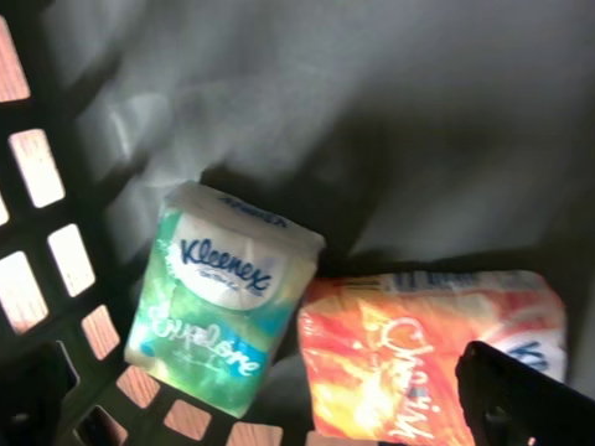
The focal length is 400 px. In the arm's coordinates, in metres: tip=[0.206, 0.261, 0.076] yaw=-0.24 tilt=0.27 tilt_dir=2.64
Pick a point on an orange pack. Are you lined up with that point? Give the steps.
Orange pack: at (391, 326)
Spot straight below the gripper: (283, 289)
Gap right in the image ≈ 0.034 m
Gap up in the image ≈ -0.007 m
Image right, in the arm's axes = (cos(yaw), sin(yaw)) = (cos(-0.24), sin(-0.24)) = (0.971, -0.238)
Image up, in the arm's axes = (-sin(yaw), cos(yaw)) = (0.238, 0.971)
Move = gap right × image right + gap up × image up = 0.034 × (0.971, -0.238) + (-0.007) × (0.238, 0.971) = (0.031, -0.015) m
Target = tip + move = (0.206, 0.261) + (0.031, -0.015) = (0.237, 0.246) m
Distance to move = √(0.031² + (-0.015)²) = 0.034 m
Lined up (within 0.02 m)? 0.034 ≥ 0.02, so no
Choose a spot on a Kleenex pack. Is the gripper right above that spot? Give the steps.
Kleenex pack: at (233, 255)
Spot straight below the gripper: (283, 289)
Gap right in the image ≈ -0.016 m
Gap up in the image ≈ 0.011 m
Image right, in the arm's axes = (cos(yaw), sin(yaw)) = (cos(-0.24), sin(-0.24)) = (0.971, -0.238)
Image up, in the arm's axes = (-sin(yaw), cos(yaw)) = (0.238, 0.971)
Move = gap right × image right + gap up × image up = -0.016 × (0.971, -0.238) + 0.011 × (0.238, 0.971) = (-0.013, 0.014) m
Target = tip + move = (0.206, 0.261) + (-0.013, 0.014) = (0.193, 0.275) m
Distance to move = √((-0.013)² + 0.014²) = 0.019 m
Lined up (within 0.02 m)? 0.019 < 0.02, so yes
